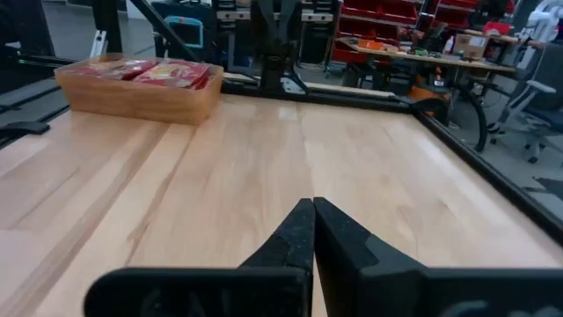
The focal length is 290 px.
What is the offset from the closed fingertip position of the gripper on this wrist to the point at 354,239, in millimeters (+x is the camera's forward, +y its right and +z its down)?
(-39, 7, 1)

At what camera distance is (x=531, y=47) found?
9.467ft

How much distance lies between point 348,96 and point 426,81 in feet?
8.615

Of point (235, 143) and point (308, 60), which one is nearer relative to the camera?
point (235, 143)

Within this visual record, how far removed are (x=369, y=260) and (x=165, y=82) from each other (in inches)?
19.64

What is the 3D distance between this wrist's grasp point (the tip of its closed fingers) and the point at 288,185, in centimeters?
27.6

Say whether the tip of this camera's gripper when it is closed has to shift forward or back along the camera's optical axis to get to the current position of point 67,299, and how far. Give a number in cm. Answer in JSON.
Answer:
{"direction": "forward", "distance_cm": 10.8}

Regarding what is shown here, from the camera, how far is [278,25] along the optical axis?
1.260 ft

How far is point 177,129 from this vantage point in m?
0.483

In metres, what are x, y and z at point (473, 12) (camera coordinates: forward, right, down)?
(3.394, 2.282, -1.774)

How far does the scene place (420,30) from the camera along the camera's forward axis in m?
3.405

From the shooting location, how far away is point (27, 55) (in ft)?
2.121

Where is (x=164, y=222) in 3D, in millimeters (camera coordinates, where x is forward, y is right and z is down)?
(298, -124, 65)

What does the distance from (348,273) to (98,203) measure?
1.074 feet

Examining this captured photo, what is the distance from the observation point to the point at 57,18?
3265 mm

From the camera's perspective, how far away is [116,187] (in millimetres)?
334

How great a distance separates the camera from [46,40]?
8.765 feet

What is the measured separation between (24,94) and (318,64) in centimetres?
312.8

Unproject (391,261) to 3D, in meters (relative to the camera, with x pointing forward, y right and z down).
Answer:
(0.060, 0.023, 0.021)

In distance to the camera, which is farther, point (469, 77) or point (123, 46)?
point (469, 77)

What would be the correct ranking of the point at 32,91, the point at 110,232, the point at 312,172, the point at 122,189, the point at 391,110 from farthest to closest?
the point at 32,91 → the point at 391,110 → the point at 312,172 → the point at 122,189 → the point at 110,232

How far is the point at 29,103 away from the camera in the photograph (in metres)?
2.417

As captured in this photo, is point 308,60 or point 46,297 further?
point 308,60

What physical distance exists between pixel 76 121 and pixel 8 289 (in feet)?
1.043

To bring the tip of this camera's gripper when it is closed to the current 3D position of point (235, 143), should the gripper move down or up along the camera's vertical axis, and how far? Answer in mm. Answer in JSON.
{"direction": "up", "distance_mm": 47}

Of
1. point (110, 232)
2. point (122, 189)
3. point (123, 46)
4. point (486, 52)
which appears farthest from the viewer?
point (486, 52)

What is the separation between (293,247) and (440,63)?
332.0cm
